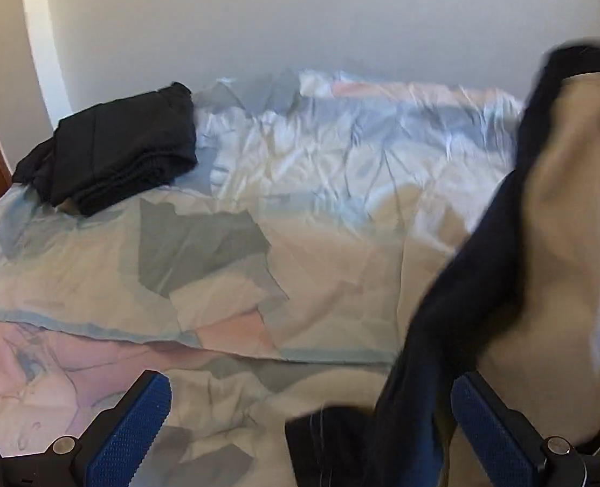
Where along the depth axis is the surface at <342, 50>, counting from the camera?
78.5 cm
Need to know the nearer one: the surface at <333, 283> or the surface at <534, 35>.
the surface at <333, 283>
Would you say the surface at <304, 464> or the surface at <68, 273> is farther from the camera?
the surface at <68, 273>
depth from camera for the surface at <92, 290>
28.4 cm
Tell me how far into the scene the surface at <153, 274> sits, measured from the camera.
30.5 cm
